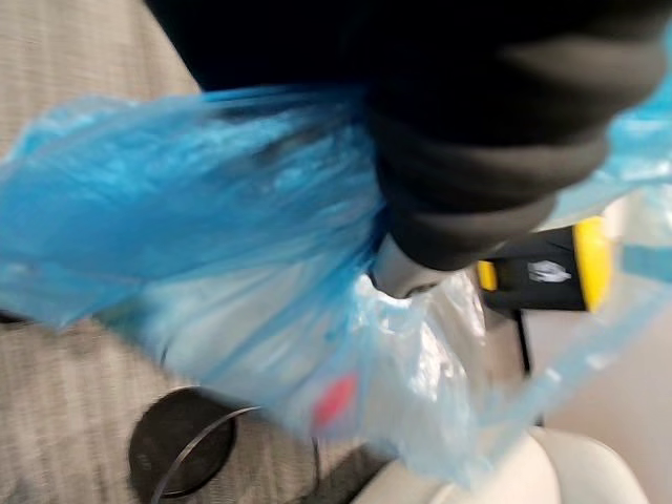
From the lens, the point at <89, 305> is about 9.4 centimeters away.
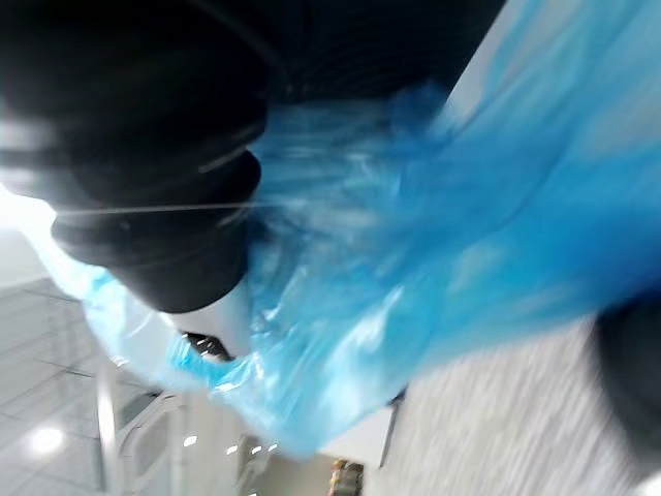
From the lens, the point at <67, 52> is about 9.1 centimeters away.
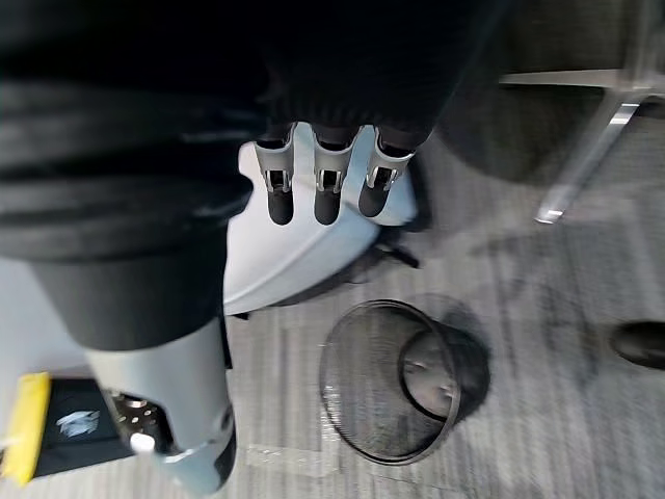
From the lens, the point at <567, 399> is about 48.0 centimeters away.
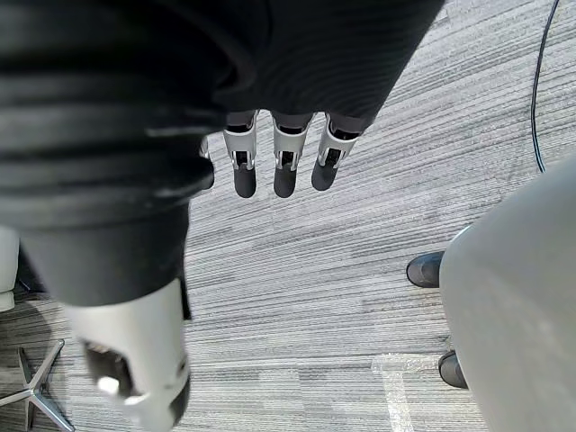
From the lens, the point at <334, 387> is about 60.5 centimeters away.
